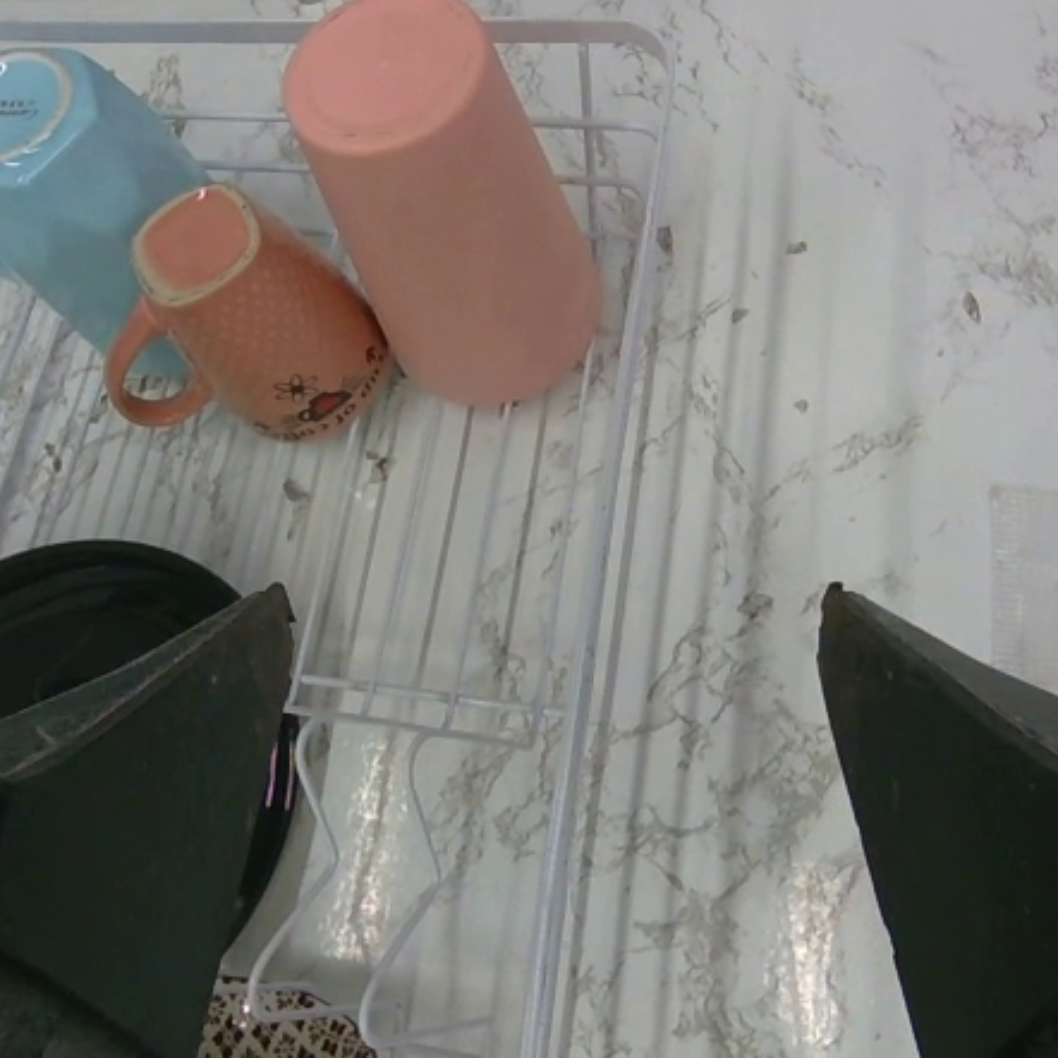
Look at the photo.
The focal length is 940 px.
What's the tall pink cup at (463, 238)'s width?
6.6 cm.

The tall pink cup at (463, 238): how long?
14.4 cm.

